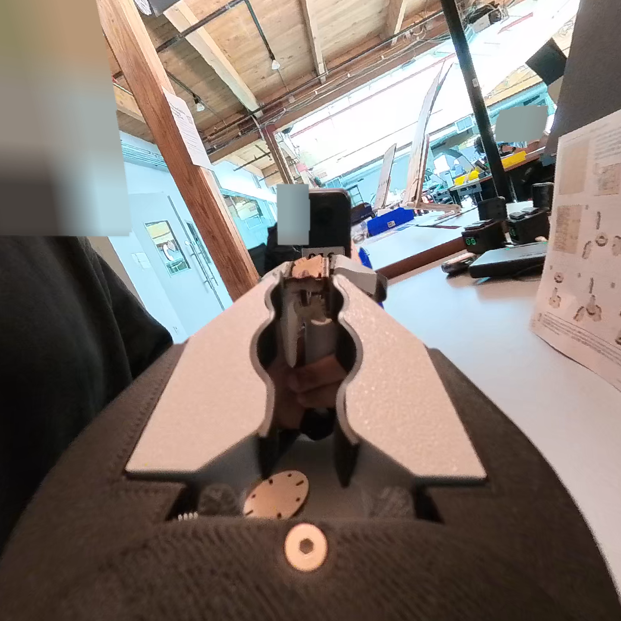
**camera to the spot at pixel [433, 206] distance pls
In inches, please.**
I'd say 50in.

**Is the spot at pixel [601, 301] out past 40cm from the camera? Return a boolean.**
False

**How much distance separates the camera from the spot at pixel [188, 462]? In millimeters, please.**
Roughly 65mm from the viewpoint.

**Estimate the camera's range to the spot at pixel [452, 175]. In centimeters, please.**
Its depth is about 495cm.

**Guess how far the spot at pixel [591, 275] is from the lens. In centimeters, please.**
25cm or so.

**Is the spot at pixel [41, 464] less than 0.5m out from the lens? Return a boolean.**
True

